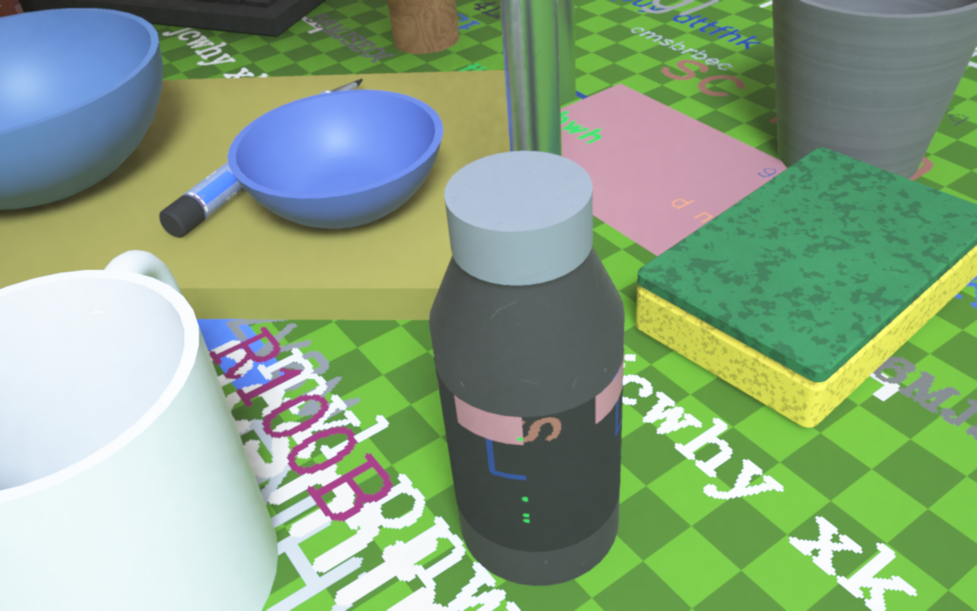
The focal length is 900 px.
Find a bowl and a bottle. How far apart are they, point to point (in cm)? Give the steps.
Bowl: at (337, 156), depth: about 37.0 cm
Bottle: at (530, 369), depth: about 18.5 cm
Offset across the image: about 10.3 cm
Depth offset = 37.0 - 18.5 = 18.5 cm
Distance = sqrt(offset across the image^2 + depth offset^2) = sqrt(10.3^2 + 18.5^2) = 21.2 cm
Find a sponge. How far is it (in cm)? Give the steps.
Pixel: (810, 281)
Edges: (743, 198), (890, 355)
Size in the image = sqrt((890 - 743)^2 + (355 - 198)^2) = 215 px
Actual size: about 7.3 cm
Distance from the camera = focal length * actual size / size in the image = 900 * 7.3 / 215 = 30.6 cm
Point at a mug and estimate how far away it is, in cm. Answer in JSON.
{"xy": [144, 488], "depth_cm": 18.3}
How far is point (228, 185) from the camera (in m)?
0.35
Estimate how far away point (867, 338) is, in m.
0.26
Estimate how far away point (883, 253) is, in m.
0.29
